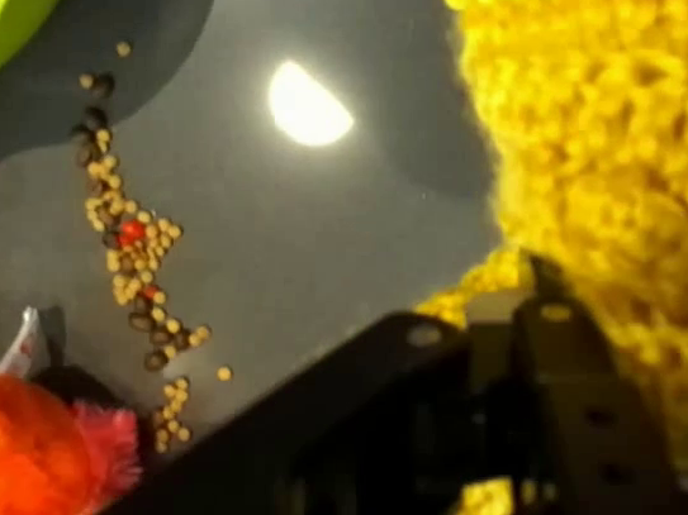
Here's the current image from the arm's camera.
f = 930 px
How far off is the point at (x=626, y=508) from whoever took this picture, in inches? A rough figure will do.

Roughly 3 inches from the viewpoint.

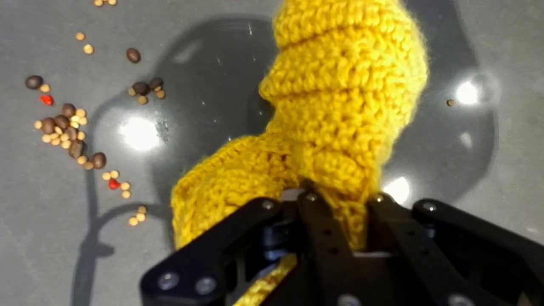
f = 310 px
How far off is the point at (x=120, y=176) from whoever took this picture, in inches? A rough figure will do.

Roughly 8 inches from the viewpoint.

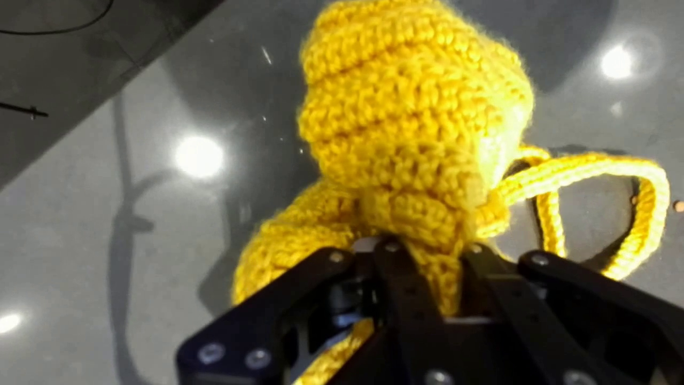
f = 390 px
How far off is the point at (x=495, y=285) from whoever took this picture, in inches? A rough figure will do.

Roughly 4 inches from the viewpoint.

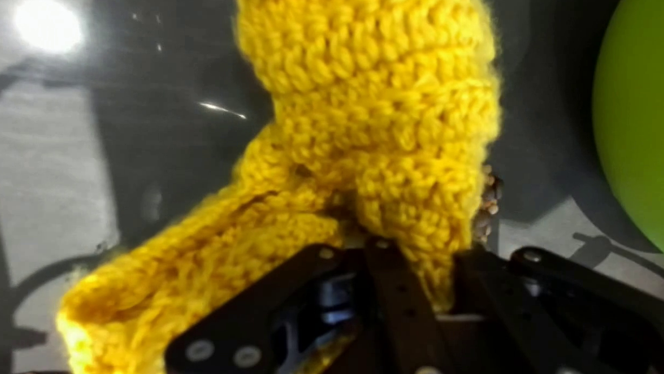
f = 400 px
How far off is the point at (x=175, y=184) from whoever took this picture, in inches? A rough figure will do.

Roughly 6 inches from the viewpoint.

